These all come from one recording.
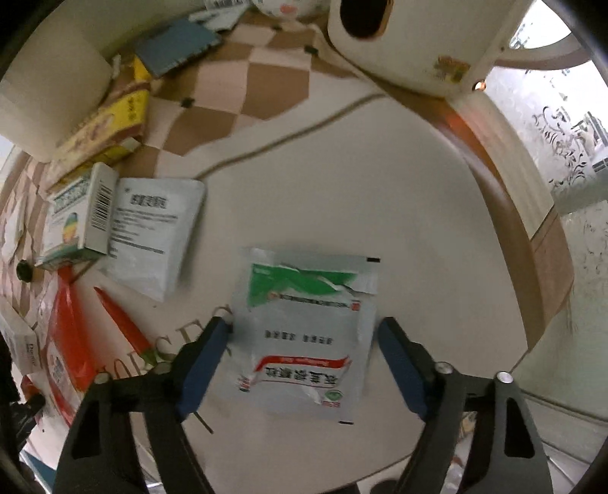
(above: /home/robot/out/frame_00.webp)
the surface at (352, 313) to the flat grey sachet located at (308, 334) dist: 23 millimetres
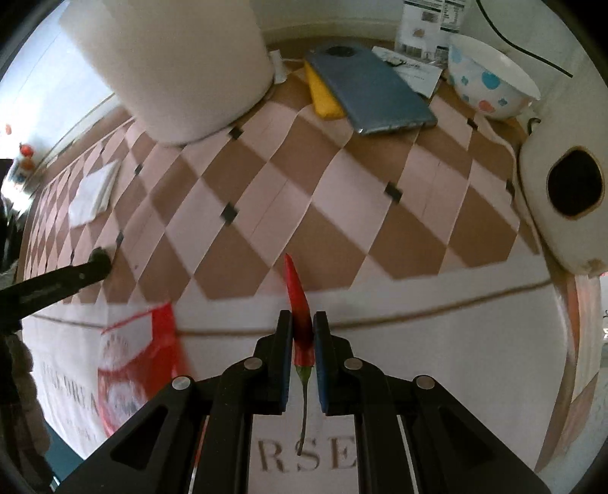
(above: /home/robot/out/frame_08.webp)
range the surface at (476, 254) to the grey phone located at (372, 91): 154 millimetres
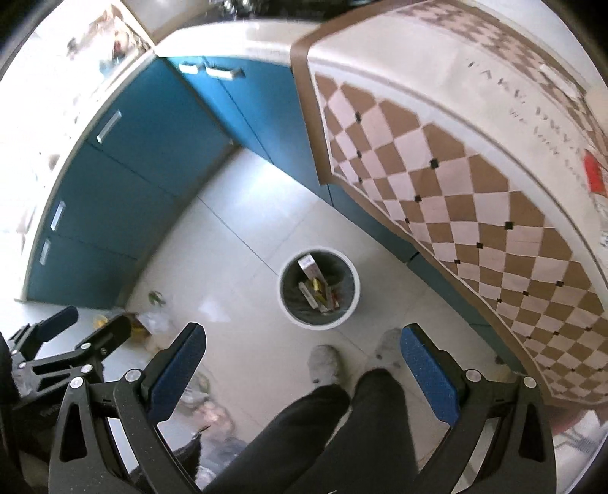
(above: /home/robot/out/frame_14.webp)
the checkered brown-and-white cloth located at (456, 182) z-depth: 217 millimetres
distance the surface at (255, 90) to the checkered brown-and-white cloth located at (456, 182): 426 millimetres
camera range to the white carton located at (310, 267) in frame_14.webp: 707 millimetres
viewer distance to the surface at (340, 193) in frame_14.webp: 655 millimetres
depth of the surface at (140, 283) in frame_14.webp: 1135 millimetres
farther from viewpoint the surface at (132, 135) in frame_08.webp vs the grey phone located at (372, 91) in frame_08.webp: The surface at (132, 135) in frame_08.webp
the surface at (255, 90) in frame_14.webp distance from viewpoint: 398 millimetres
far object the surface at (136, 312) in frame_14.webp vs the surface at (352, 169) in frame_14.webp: The surface at (136, 312) in frame_14.webp
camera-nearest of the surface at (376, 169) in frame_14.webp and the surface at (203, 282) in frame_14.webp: The surface at (376, 169) in frame_14.webp
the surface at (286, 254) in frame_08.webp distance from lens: 143 millimetres
